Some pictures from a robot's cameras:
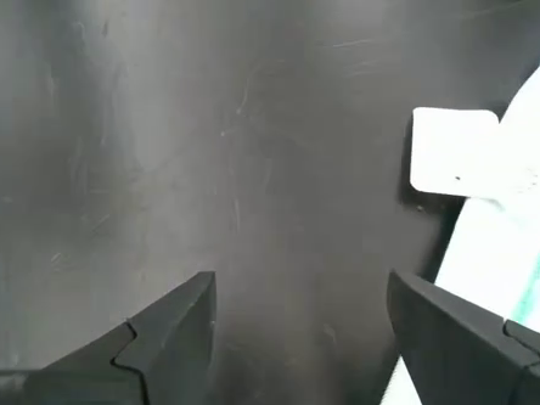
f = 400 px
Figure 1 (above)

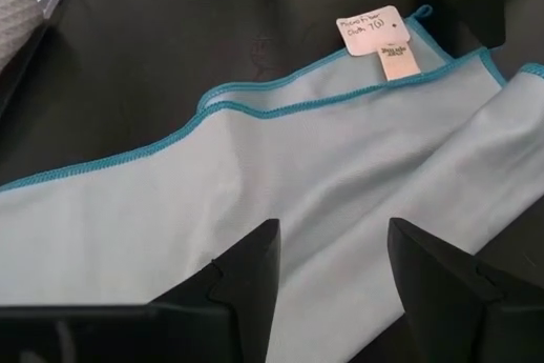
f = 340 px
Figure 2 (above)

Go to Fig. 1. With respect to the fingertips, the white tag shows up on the right side of the frame.
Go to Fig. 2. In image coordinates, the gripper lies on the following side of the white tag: left.
